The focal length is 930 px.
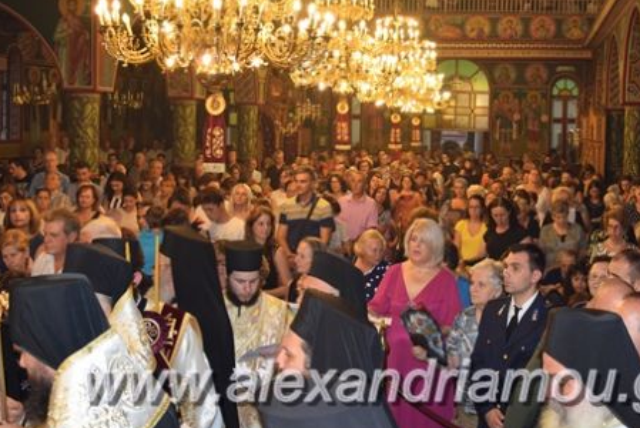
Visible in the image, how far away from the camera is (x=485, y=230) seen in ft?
33.5

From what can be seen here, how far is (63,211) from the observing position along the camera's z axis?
6.75 metres

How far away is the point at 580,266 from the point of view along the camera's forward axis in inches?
295

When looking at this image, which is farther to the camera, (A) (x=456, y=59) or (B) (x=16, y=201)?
(A) (x=456, y=59)

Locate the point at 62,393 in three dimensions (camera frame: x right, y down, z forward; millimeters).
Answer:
(-875, 606, 3261)

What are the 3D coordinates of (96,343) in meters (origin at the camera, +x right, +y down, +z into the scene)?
(-0.77, 0.45, 3.31)

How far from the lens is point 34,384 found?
353 cm

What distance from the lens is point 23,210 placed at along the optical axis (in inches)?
328

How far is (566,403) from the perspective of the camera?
11.1ft

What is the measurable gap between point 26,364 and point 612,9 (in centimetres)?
2003

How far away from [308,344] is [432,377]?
9.25 ft

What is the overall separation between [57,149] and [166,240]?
18.1m

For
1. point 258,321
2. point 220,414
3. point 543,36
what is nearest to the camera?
point 220,414

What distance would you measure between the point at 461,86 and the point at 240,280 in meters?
30.6

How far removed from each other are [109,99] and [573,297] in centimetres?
2091

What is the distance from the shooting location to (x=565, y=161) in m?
31.9

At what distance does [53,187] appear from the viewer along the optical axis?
12.1 meters

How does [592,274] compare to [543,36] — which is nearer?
[592,274]

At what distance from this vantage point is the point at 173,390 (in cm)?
447

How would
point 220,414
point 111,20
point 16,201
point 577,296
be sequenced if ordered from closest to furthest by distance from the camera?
1. point 220,414
2. point 577,296
3. point 16,201
4. point 111,20

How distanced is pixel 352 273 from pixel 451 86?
31.0m

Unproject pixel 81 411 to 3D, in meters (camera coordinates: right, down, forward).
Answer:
(-0.81, 0.67, 3.27)

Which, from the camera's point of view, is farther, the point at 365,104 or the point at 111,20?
the point at 365,104
